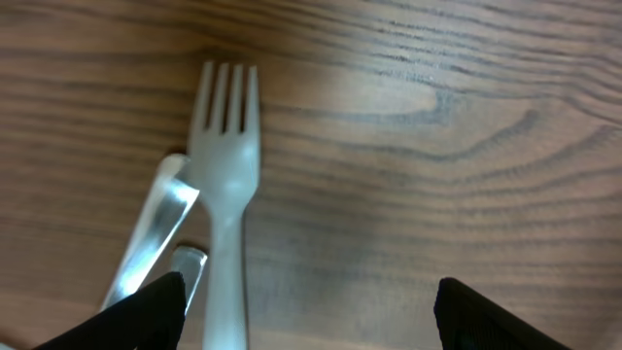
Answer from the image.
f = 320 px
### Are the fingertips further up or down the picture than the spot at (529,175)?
In the picture, the fingertips appear further down.

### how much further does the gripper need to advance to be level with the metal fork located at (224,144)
Around 0.040 meters forward.

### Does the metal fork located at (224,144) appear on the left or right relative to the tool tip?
I'm going with left.

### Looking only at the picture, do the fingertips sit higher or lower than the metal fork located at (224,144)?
In the picture, the fingertips appear lower than the metal fork located at (224,144).

